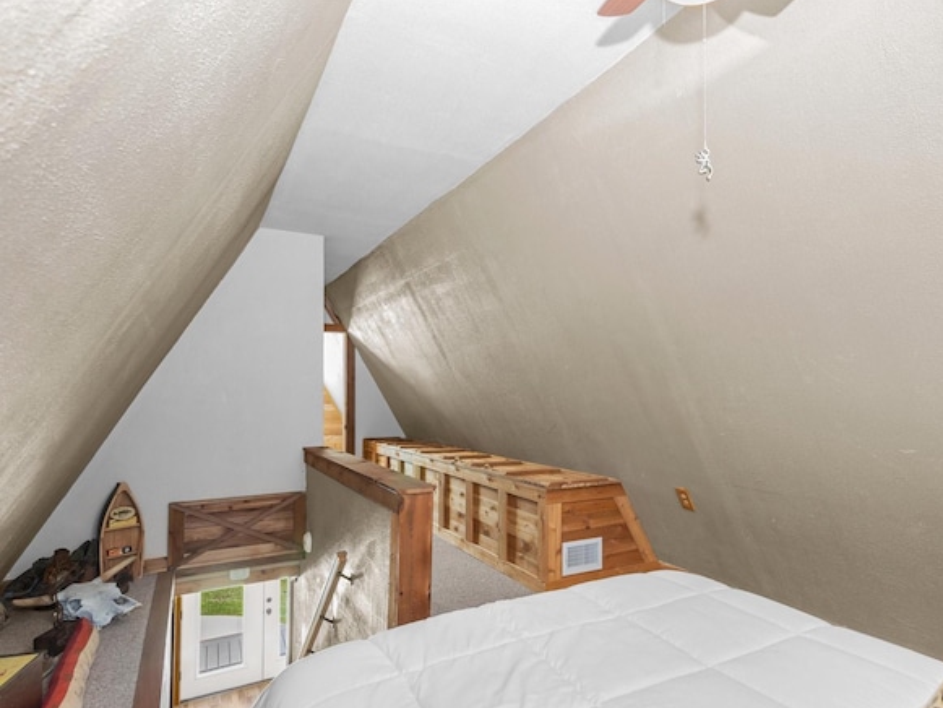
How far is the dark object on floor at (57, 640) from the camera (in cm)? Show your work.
Opposite edges: (34, 650), (76, 620)
Physical size ≈ 25.6 cm
Apparent size = √((76 − 34)² + (650 − 620)²) = 52 px
Focal length ≈ 540 px
Depth = focal length × physical size / apparent size = 540 × 25.6 / 52 = 265.8 cm
